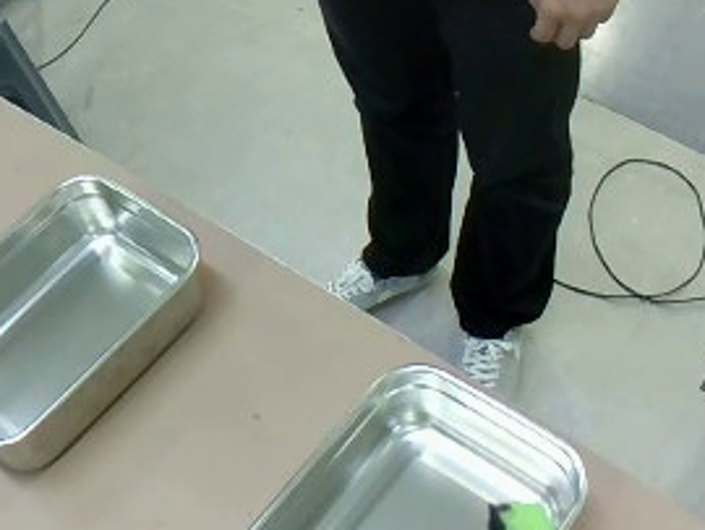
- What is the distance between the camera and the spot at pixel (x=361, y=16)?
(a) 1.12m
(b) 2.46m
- a
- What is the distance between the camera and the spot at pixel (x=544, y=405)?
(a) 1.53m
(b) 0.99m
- a
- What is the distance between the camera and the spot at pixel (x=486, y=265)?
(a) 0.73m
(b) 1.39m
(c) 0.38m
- b
